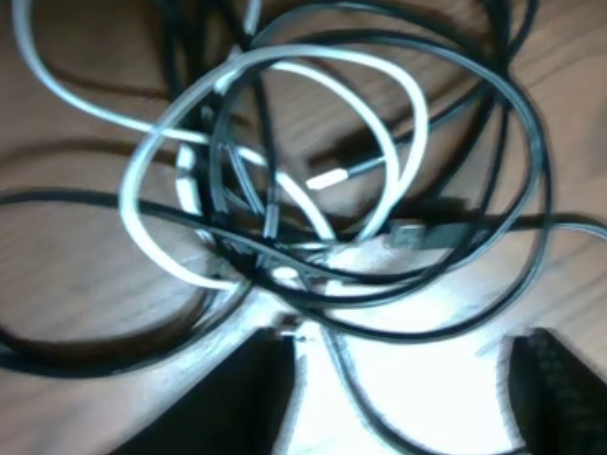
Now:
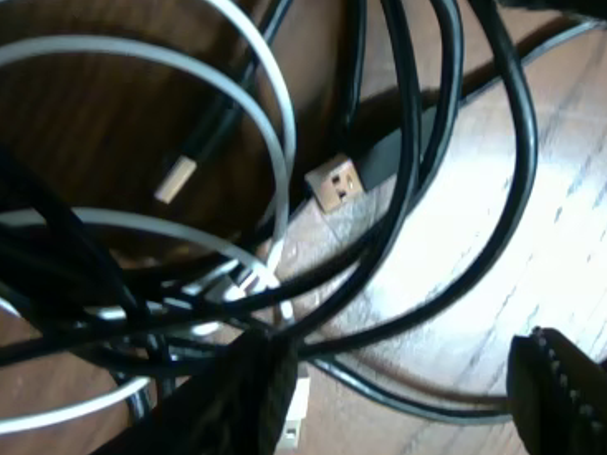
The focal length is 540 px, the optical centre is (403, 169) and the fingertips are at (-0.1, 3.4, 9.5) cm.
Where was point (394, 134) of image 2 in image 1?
[459, 224]
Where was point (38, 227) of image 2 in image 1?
[257, 166]
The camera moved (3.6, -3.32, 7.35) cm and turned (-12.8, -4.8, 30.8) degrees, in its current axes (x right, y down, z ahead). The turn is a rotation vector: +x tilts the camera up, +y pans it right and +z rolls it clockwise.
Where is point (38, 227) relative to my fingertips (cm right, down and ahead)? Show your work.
Match in image 1: (257, 166)
Lens distortion: small
Without the rotation = (257, 166) rotated by (12.8, 4.8, -30.8) degrees = (289, 114)
Disparity in x = 289 - 38 = 251 px
Pixels from centre = 289 - 403 = -114 px
Depth = (focal length * move right - pixels from centre * move ahead) / disparity = (540 * 3.6 - (-114) * 7.35) / 251 = (1944 - (-837.9)) / 251 = 2781.9 / 251 = 11.1 cm
Right of the camera = (x - centre x) * depth / focal length = (38 - 403) * 11.1 / 540 = -7.5 cm
Down from the camera = (y - centre y) * depth / focal length = (227 - 169) * 11.1 / 540 = 1.2 cm
From the fingertips = (right, down, depth) - fingertips = (-7.5, 1.2, 11.1) - (-0.1, 3.4, 9.5) = (-7.4, -2.2, 1.6) cm
Would closing now pinch that exact spot? no
